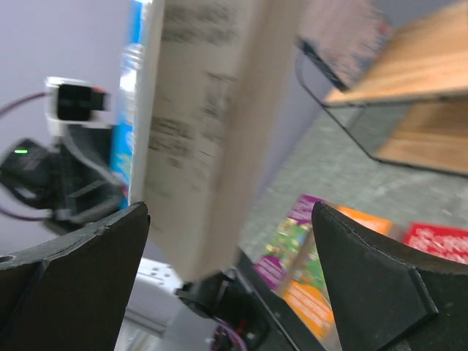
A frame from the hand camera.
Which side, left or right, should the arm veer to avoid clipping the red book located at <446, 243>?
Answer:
Left.
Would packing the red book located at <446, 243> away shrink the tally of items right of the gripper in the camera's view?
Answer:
Yes.
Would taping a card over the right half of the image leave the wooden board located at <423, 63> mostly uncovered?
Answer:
No.
